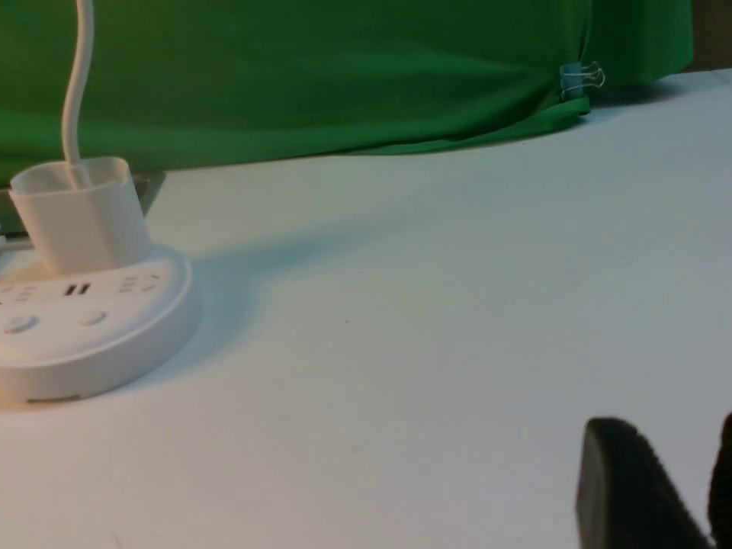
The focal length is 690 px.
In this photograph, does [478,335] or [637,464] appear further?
[478,335]

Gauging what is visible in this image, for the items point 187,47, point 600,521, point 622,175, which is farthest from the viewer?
point 187,47

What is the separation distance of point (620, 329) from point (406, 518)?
0.174 m

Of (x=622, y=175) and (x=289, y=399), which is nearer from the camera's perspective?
(x=289, y=399)

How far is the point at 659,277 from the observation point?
0.426 m

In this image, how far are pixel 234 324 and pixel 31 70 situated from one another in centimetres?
33.1

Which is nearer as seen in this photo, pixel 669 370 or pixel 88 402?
pixel 669 370

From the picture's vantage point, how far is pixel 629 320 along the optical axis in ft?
1.293

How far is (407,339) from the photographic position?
1.322 feet

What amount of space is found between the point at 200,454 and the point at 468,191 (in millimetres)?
308

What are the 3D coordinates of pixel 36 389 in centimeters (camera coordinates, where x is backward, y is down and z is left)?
(-38.9, 6.2, 17.7)

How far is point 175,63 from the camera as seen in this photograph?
61.5 cm

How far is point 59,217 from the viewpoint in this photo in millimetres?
431

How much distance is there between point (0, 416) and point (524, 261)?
1.057 feet

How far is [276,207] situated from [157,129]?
154 millimetres

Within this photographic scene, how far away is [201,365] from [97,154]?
1.021ft

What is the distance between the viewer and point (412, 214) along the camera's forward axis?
532 mm

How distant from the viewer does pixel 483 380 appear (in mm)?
366

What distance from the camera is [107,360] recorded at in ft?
1.274

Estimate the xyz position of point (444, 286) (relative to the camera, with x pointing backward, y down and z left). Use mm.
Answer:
(-445, 8, -51)

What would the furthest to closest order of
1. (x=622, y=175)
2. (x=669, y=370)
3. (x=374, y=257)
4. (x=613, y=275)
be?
(x=622, y=175)
(x=374, y=257)
(x=613, y=275)
(x=669, y=370)

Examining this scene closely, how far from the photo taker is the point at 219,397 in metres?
0.380

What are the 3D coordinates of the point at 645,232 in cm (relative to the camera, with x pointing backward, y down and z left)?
(-47.3, -2.9, -19.6)
